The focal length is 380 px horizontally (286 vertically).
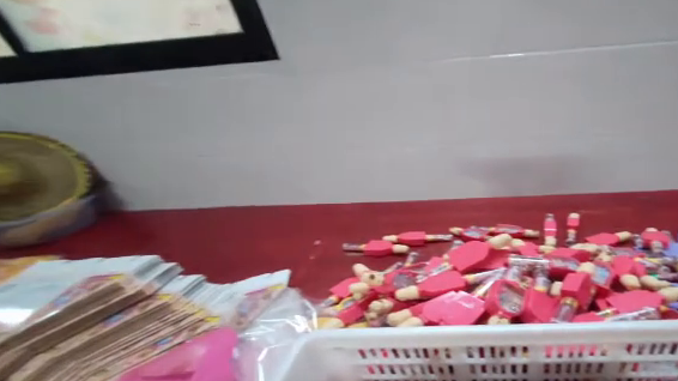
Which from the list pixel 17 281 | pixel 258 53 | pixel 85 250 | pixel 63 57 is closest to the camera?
pixel 17 281

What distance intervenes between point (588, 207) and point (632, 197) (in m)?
0.142

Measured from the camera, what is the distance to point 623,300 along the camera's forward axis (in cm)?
44.7

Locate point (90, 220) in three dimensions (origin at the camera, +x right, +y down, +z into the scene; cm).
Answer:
(-83.7, 16.0, 167.0)

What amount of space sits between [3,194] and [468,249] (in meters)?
1.604

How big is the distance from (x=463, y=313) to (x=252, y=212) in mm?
1151

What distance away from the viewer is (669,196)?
84.8 centimetres

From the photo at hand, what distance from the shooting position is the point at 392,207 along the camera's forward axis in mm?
1262

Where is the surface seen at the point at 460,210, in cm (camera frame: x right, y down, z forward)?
(36.6, 7.6, 109.9)

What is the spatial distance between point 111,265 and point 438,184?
1278mm

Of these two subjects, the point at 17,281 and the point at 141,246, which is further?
the point at 141,246

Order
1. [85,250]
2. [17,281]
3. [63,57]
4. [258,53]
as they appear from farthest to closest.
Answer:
[85,250], [63,57], [258,53], [17,281]

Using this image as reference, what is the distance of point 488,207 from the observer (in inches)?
42.61

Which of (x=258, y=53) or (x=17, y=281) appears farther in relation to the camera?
(x=258, y=53)

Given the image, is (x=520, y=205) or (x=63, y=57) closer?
(x=520, y=205)

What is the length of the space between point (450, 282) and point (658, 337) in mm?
300

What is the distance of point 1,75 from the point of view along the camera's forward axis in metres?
1.506

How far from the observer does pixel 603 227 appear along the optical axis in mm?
804

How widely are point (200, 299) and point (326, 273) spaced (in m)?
0.272

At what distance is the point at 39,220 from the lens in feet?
4.667

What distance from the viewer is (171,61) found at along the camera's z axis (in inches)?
49.71

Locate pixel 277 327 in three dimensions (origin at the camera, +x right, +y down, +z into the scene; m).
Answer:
(-0.099, 0.308, 0.665)

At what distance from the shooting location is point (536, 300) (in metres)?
0.468
